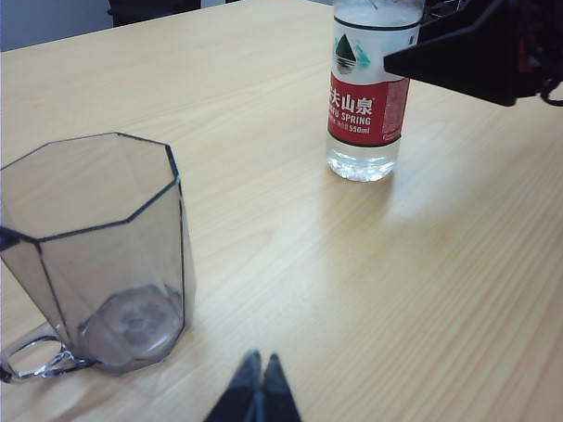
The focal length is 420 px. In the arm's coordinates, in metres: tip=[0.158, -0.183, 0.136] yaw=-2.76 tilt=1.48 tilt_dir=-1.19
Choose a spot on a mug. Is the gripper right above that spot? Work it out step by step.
Mug: pixel (95, 236)
Where the gripper would land: below the picture
Gap right in the picture ≈ -0.069 m
Gap up in the picture ≈ 0.064 m
Picture right, in the arm's axes = (cos(yaw), sin(yaw)) = (cos(-2.76), sin(-2.76)) = (-0.928, -0.372)
Picture up, in the arm's axes = (-sin(yaw), cos(yaw)) = (0.372, -0.928)
Move = gap right × picture right + gap up × picture up = -0.069 × (-0.928, -0.372) + 0.064 × (0.372, -0.928) = (0.088, -0.034) m
Goal = tip + move = (0.158, -0.183) + (0.088, -0.034) = (0.246, -0.217) m
Distance to move = √(0.088² + (-0.034)²) = 0.094 m
Lined up (within 0.02 m)? 0.094 ≥ 0.02, so no
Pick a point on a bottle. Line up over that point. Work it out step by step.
Bottle: pixel (377, 9)
Where the gripper would land: below the picture
Gap right in the picture ≈ 0.055 m
Gap up in the picture ≈ 0.240 m
Picture right, in the arm's axes = (cos(yaw), sin(yaw)) = (cos(-2.76), sin(-2.76)) = (-0.928, -0.372)
Picture up, in the arm's axes = (-sin(yaw), cos(yaw)) = (0.372, -0.928)
Move = gap right × picture right + gap up × picture up = 0.055 × (-0.928, -0.372) + 0.240 × (0.372, -0.928) = (0.038, -0.243) m
Goal = tip + move = (0.158, -0.183) + (0.038, -0.243) = (0.196, -0.426) m
Distance to move = √(0.038² + (-0.243)²) = 0.246 m
Lined up to begin with (within 0.02 m)? 0.246 ≥ 0.02, so no
